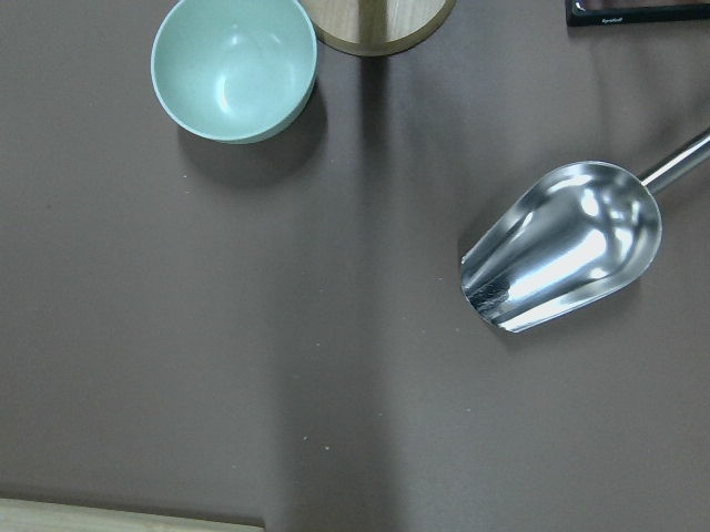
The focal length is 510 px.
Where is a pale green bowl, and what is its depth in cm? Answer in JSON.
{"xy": [233, 61], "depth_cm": 45.5}
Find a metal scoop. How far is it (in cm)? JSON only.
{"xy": [580, 235], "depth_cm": 38.9}
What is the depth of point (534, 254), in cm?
39.4
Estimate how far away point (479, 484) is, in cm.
40.5
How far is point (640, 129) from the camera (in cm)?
42.0
